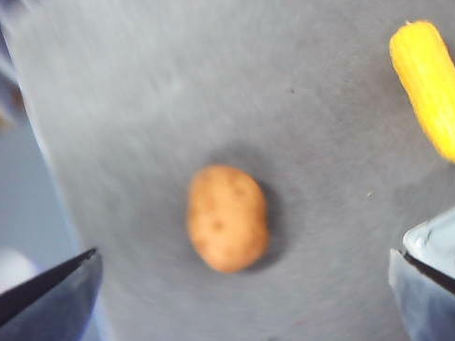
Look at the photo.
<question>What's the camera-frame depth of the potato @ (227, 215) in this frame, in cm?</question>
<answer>31.4 centimetres</answer>
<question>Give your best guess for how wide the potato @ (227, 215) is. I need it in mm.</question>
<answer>65 millimetres</answer>
